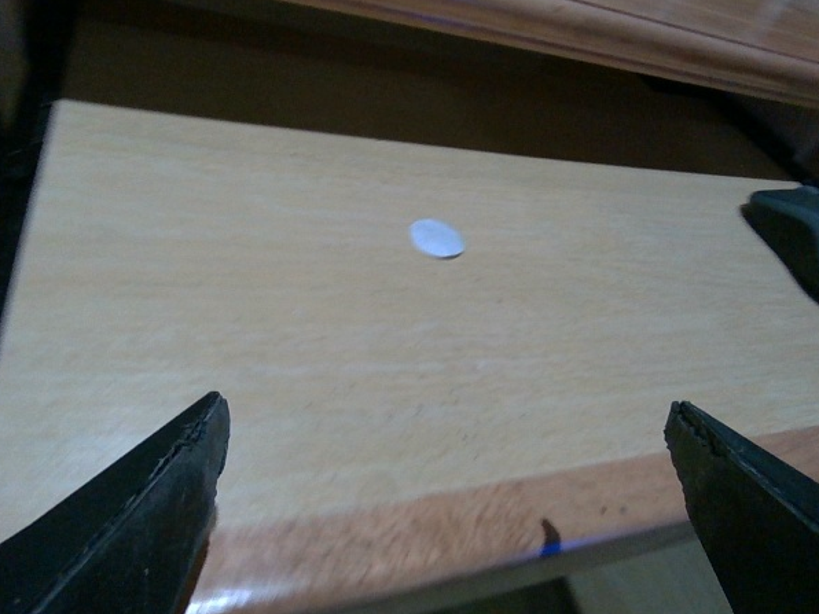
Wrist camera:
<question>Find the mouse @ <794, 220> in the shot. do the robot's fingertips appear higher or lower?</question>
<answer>Lower.</answer>
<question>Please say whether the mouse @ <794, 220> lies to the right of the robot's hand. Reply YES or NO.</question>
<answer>YES</answer>
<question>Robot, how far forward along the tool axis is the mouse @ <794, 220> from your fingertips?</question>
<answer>About 23.3 cm.</answer>
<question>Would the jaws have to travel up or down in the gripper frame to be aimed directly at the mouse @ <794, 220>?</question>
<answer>Down.</answer>
